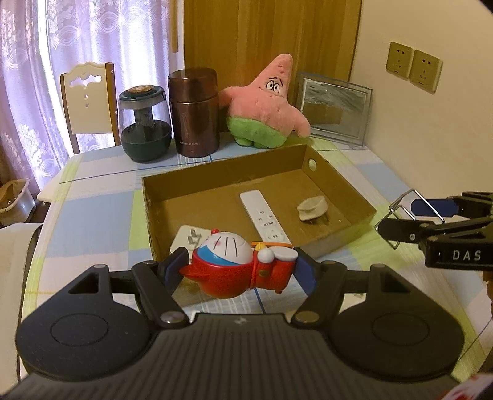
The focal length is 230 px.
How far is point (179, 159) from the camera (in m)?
0.52
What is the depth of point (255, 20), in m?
0.43
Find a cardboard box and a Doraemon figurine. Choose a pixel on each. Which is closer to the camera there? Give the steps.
Cardboard box: pixel (201, 196), depth ≈ 42.2 cm
Doraemon figurine: pixel (225, 267), depth ≈ 12.3 cm
Compare the depths: 12.3 < 42.2
Closer: Doraemon figurine
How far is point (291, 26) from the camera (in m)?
0.46
